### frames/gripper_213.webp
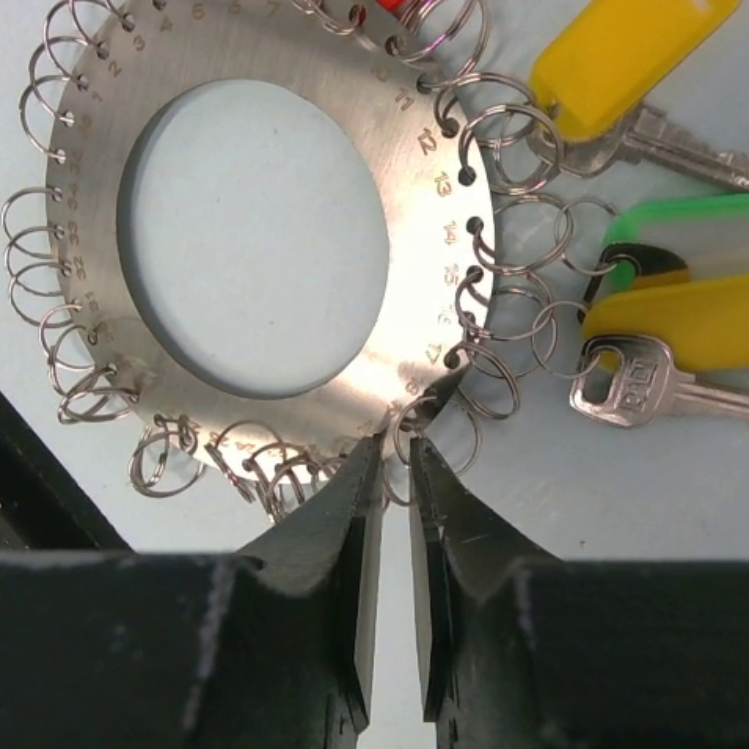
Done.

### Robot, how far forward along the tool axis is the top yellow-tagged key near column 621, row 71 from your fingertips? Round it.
2 inches

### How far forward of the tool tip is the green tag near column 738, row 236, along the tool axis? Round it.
1 inch

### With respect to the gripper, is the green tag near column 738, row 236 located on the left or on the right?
right

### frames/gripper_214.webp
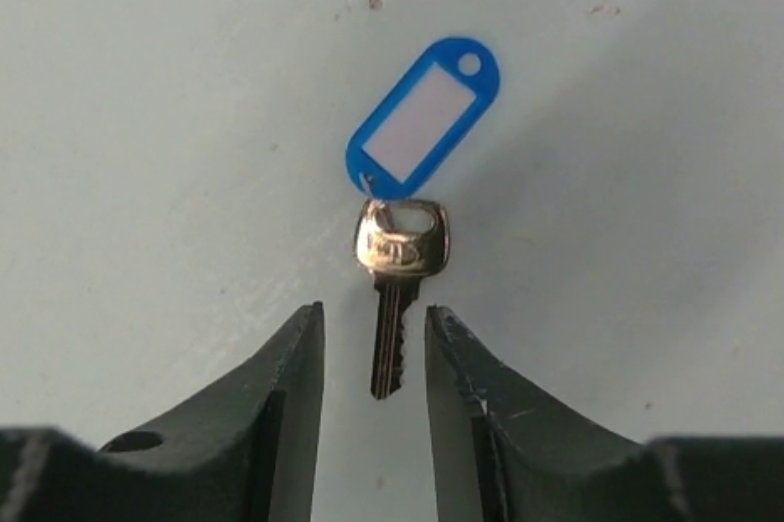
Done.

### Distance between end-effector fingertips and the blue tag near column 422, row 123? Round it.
2 inches

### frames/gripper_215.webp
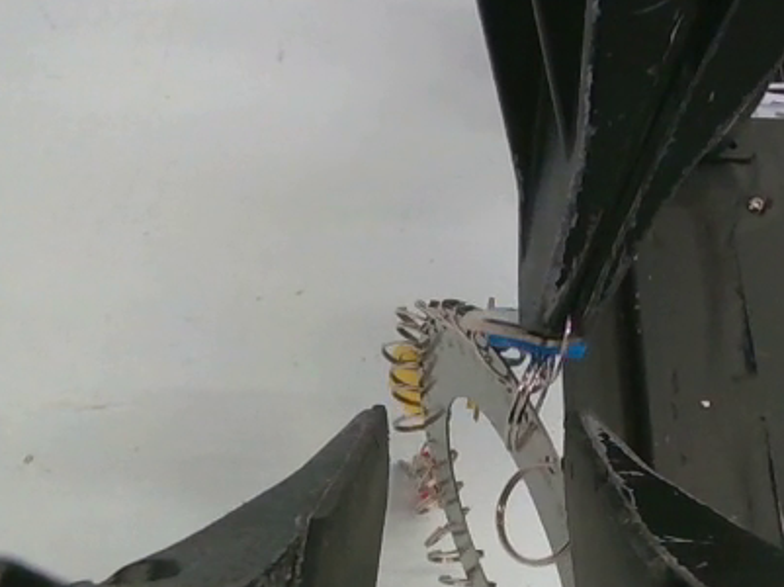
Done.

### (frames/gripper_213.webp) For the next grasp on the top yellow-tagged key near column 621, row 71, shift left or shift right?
right

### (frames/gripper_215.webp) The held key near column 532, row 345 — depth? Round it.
6 inches

